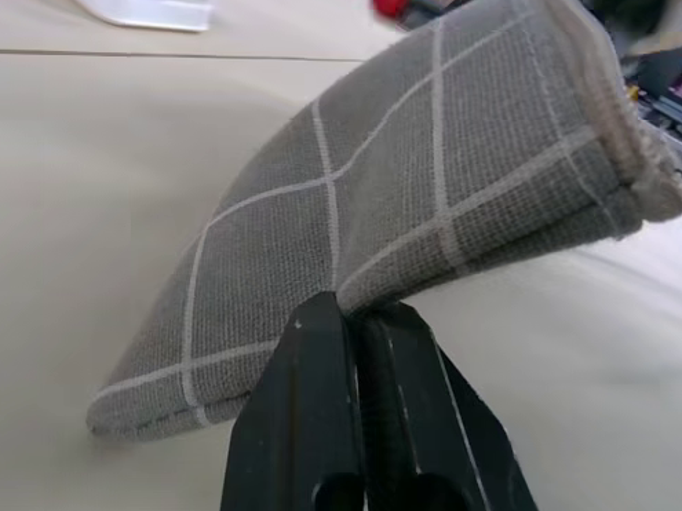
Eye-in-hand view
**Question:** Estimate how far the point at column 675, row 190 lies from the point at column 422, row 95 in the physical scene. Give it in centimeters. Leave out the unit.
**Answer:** 5.2

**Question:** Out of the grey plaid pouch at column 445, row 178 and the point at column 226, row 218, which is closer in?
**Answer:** grey plaid pouch at column 445, row 178

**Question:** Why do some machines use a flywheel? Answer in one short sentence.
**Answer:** A flywheel stores spinning energy, which helps keep a machine's speed steady.

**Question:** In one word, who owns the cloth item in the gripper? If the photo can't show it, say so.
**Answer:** Unknown

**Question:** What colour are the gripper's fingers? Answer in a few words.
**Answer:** Black or very dark grey.

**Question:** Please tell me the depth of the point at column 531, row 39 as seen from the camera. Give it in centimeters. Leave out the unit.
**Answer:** 9.5

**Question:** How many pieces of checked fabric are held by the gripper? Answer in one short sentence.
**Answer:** The gripper is holding one piece of checked fabric.

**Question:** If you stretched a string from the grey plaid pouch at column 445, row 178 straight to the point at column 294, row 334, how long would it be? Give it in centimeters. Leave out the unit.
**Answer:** 3.2

